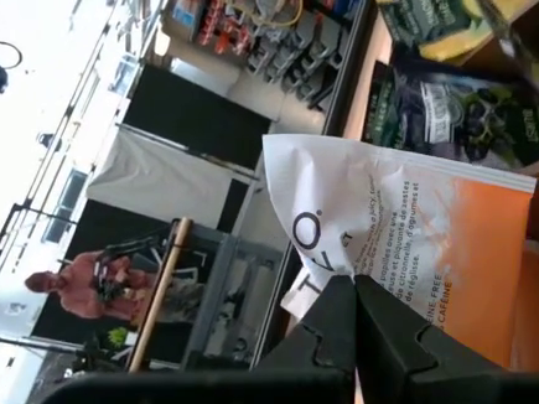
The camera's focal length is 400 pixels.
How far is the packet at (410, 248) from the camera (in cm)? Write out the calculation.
Real size ~ 6.9 cm
Opposite edges: (282, 222), (519, 271)
Size in the image = sqrt((519 - 282)**2 + (271 - 222)**2) = 242 px
Depth = focal length * real size / size in the image = 400 * 6.9 / 242 = 11.4 cm
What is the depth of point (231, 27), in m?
2.882
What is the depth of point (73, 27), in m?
3.924
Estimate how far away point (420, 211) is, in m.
0.113
